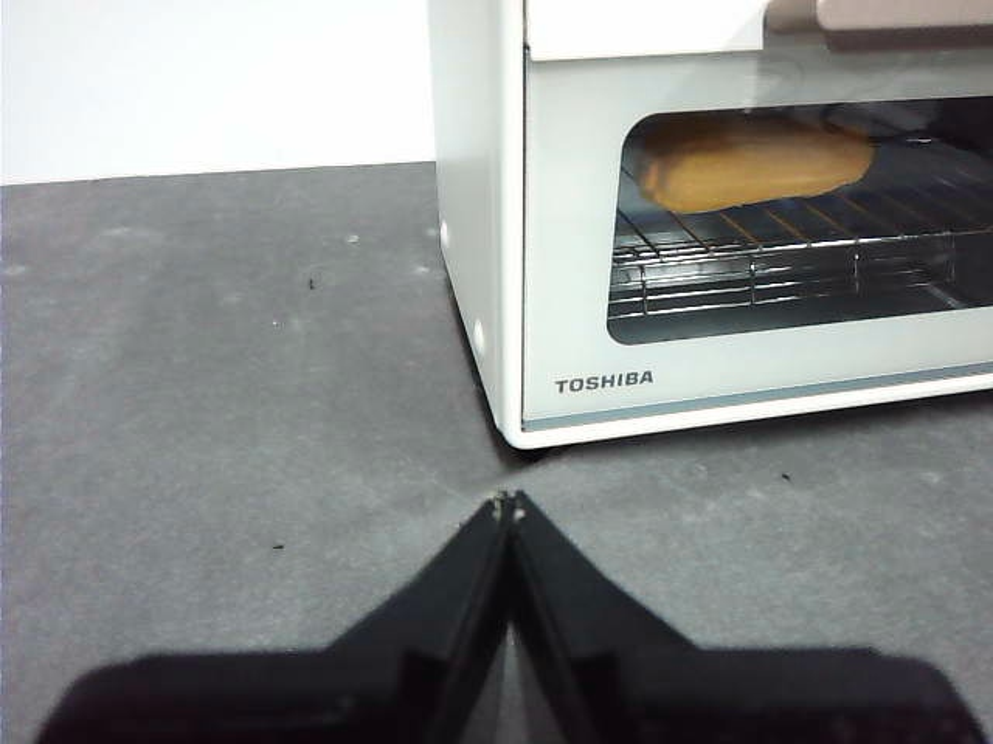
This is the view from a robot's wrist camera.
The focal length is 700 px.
Q1. Relative to the TCP, is the oven off to the right?
A1. Yes.

Q2. How far in the gripper's pointing direction does the oven lie beyond the fingertips, in millimeters? Leave out the unit.
A2. 161

